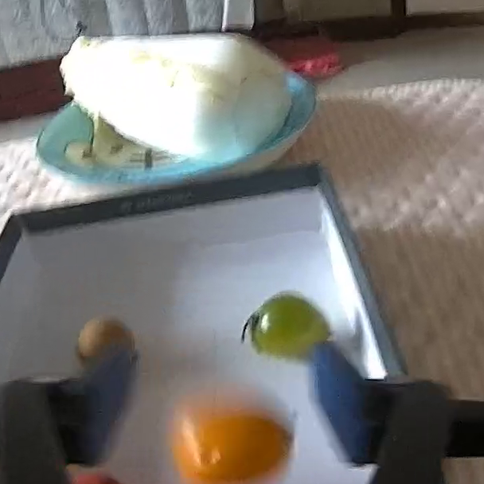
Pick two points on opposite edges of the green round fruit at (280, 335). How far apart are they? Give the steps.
Actual span ≈ 3.0 cm
Endpoints: (260, 354), (314, 305)
Span in pixels = sqrt((314 - 260)^2 + (354 - 305)^2) = 73 px
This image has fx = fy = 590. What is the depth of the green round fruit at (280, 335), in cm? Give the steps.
Depth = focal length * actual span / span in pixels = 590 * 3.0 / 73 = 24.2 cm
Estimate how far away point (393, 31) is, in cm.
206.1
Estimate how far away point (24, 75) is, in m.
1.74
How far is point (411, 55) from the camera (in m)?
1.94
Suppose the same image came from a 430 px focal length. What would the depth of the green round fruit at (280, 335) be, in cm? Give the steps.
Depth = focal length * actual span / span in pixels = 430 * 3.0 / 73 = 17.7 cm
